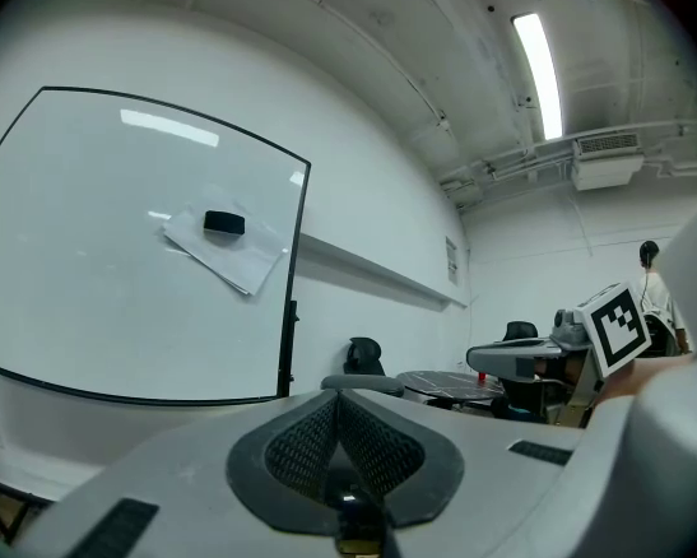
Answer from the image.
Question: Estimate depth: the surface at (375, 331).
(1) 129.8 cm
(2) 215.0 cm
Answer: 1

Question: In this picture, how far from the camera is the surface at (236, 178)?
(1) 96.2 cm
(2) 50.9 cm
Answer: 2

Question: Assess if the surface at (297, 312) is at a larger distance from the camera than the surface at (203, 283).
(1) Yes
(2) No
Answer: 1

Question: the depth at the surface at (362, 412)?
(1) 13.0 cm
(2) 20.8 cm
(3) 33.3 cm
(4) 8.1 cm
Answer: 4

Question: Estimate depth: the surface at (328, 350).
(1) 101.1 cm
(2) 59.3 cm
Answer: 1

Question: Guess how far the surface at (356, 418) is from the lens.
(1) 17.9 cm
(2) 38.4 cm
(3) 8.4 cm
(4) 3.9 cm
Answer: 3

